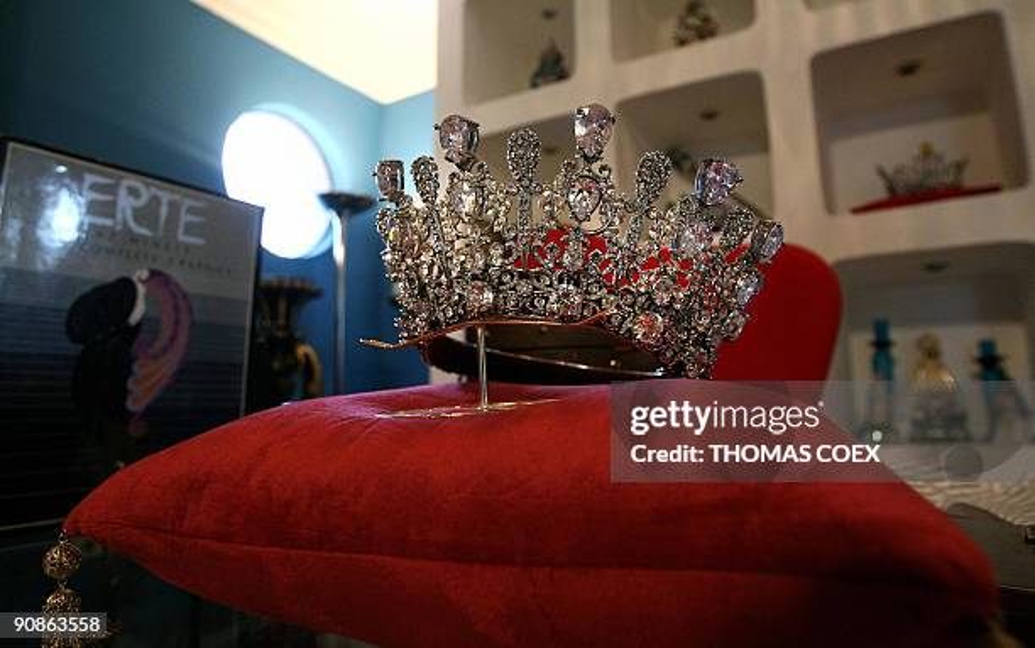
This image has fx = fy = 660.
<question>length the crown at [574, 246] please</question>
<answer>The longest visible dimension of the crown at [574, 246] is 18.0 cm.</answer>
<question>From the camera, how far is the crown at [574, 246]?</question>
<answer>The z-distance from the camera to the crown at [574, 246] is 30.2 cm.</answer>
